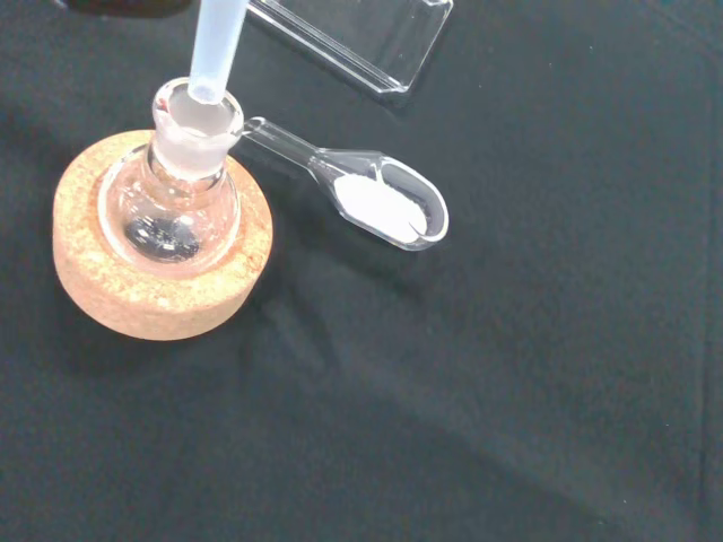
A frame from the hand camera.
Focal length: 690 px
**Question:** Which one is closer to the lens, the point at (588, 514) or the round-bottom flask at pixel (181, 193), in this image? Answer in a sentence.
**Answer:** Of the two, the point at (588, 514) and the round-bottom flask at pixel (181, 193), the one nearest the camera is the round-bottom flask at pixel (181, 193).

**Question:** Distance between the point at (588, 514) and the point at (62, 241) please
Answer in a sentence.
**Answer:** The direct distance between the point at (588, 514) and the point at (62, 241) works out to 24.6 cm.

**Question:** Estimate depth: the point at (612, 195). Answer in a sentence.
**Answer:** From the viewpoint of this photo, the point at (612, 195) is 42.0 cm away.

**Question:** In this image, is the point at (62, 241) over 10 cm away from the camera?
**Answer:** yes

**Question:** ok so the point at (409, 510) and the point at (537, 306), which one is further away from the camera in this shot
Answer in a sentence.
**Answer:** Of the point at (409, 510) and the point at (537, 306), the camera is farther from the point at (537, 306).

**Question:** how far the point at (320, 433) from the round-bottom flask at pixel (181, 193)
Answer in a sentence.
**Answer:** A string stretched from the point at (320, 433) to the round-bottom flask at pixel (181, 193) would measure 11.0 cm.

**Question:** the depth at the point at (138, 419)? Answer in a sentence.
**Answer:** The point at (138, 419) lies at roughly 25.2 cm from the camera.

